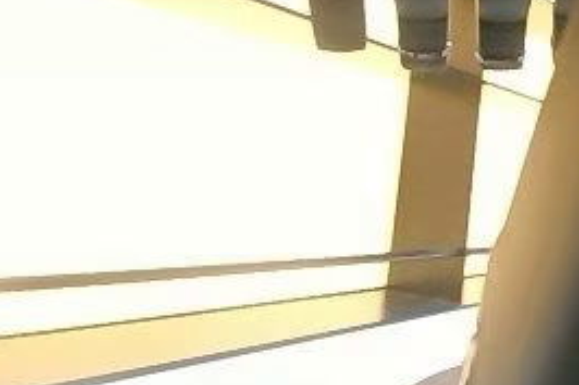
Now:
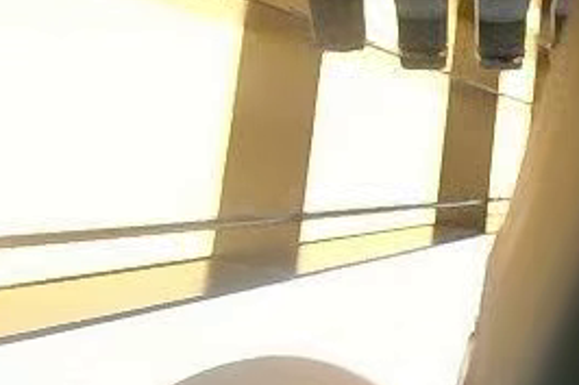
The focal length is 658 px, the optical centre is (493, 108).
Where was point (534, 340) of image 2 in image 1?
on the gripper
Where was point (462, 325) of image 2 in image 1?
out of view
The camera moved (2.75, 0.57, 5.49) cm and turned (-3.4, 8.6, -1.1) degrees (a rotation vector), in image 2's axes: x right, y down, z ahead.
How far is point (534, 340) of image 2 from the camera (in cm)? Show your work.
Same point in image 1: it moves with the camera, so can't triangulate
Estimated depth ~ 6.8 cm
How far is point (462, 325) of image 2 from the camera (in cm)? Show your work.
Same point in image 1: out of view, so can't triangulate
Estimated depth ~ 52.3 cm
